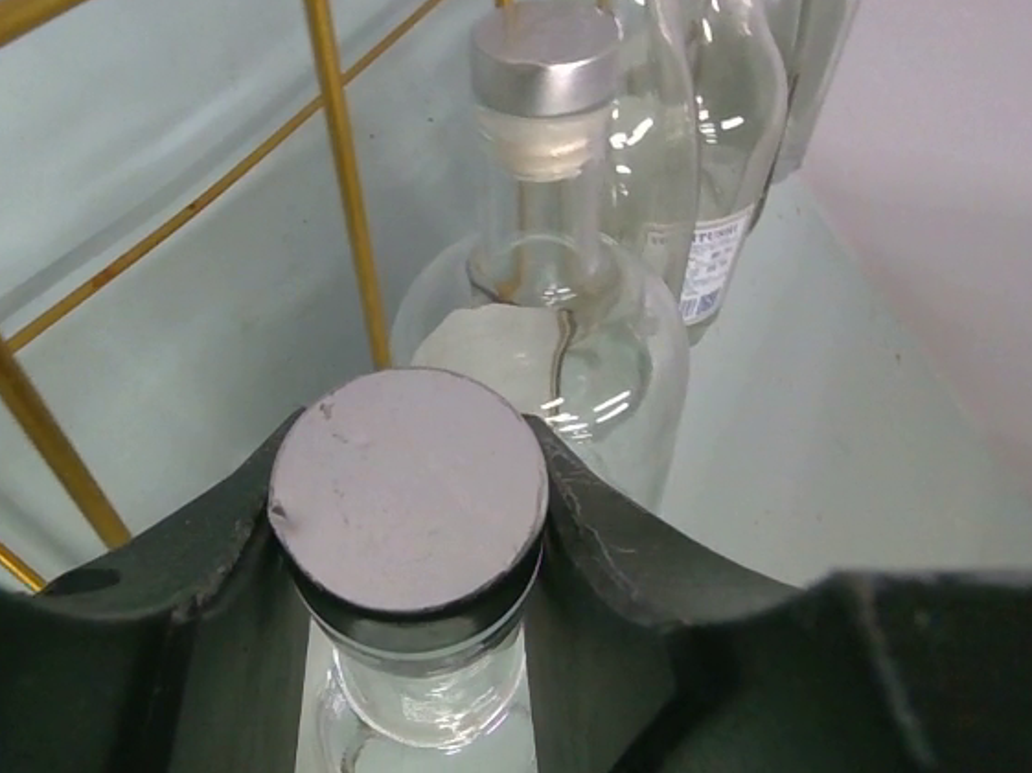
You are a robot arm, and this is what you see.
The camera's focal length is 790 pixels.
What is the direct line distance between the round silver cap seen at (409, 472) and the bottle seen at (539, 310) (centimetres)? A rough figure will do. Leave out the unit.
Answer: 12
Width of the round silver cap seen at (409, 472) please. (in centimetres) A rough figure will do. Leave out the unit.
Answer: 3
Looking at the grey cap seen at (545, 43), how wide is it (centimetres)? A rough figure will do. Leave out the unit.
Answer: 3
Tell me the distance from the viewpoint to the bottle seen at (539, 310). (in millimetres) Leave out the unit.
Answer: 217
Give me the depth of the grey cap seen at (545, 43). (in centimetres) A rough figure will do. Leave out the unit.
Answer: 17
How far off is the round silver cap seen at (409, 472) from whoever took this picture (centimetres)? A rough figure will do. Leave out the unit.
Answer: 10
